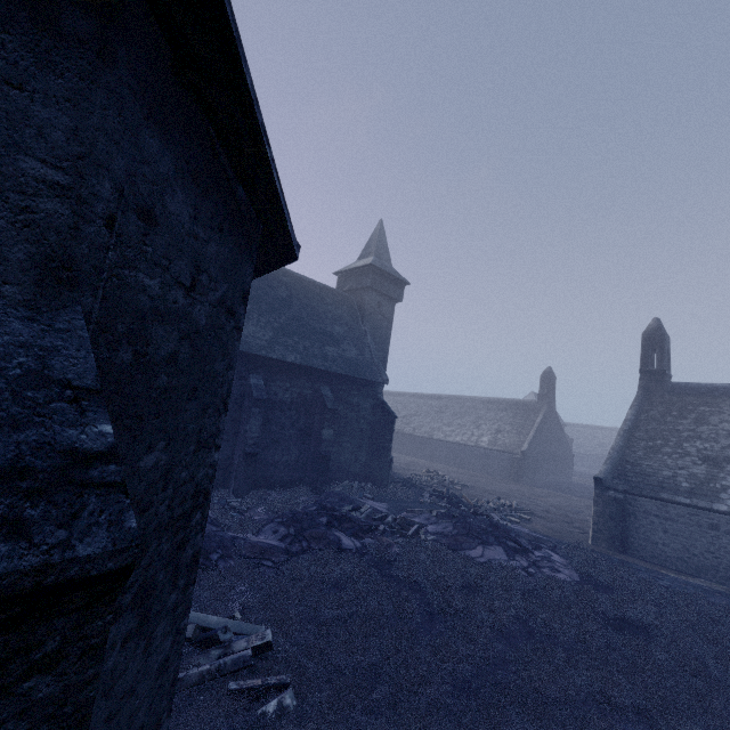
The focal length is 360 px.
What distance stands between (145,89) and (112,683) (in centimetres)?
495

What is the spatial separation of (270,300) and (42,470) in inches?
811

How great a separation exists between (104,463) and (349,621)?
310 inches

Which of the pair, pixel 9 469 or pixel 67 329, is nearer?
pixel 9 469

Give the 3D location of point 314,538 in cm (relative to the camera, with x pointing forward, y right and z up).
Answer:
(1254, -174, -598)

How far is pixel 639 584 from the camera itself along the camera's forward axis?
41.4ft

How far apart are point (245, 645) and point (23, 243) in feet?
23.0

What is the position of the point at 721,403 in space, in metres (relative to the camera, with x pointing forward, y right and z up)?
(19.36, 18.91, -2.03)

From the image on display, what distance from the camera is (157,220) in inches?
118

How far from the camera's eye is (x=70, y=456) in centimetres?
166

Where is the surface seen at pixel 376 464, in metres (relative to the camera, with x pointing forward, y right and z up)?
(23.16, 0.76, -6.33)

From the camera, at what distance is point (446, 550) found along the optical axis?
1271 cm

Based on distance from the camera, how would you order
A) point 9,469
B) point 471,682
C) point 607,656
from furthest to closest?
1. point 607,656
2. point 471,682
3. point 9,469

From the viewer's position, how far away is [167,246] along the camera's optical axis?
125 inches

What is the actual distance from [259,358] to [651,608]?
1758 centimetres

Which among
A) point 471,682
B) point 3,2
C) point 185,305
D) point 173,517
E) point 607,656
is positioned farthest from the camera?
point 607,656

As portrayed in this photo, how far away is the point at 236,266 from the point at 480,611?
994 cm

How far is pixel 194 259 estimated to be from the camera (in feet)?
12.1

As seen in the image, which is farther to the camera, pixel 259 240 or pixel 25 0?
pixel 259 240

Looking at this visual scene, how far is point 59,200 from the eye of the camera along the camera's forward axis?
211 centimetres

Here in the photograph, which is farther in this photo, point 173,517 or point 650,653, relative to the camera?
point 650,653

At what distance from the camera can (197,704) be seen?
5195 mm

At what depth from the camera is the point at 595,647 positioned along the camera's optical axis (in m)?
8.50
